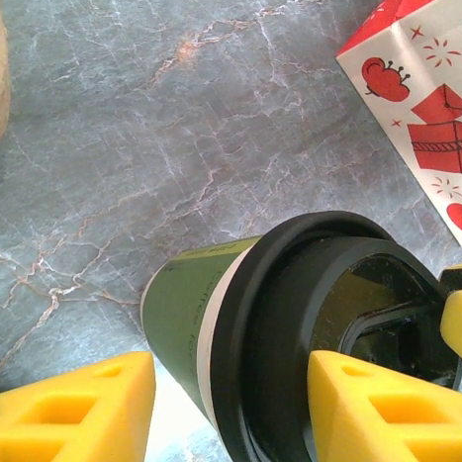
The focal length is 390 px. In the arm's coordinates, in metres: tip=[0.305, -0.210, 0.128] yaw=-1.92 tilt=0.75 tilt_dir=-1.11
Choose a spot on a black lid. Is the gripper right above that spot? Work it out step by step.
Black lid: at (267, 333)
Where the gripper would land: (219, 364)
Error right in the image ≈ 0.010 m
Error up in the image ≈ 0.008 m
Image right, in the arm's axes = (cos(yaw), sin(yaw)) = (cos(-1.92), sin(-1.92)) = (-0.342, -0.940)
Image up, in the arm's axes = (-sin(yaw), cos(yaw)) = (0.940, -0.342)
Move = error right × image right + error up × image up = 0.010 × (-0.342, -0.940) + 0.008 × (0.940, -0.342) = (0.004, -0.012) m
Goal = tip + move = (0.305, -0.210) + (0.004, -0.012) = (0.309, -0.222) m
Length of the move = √(0.004² + (-0.012)²) = 0.013 m
Lined up (within 0.02 m)? 0.013 < 0.02, so yes
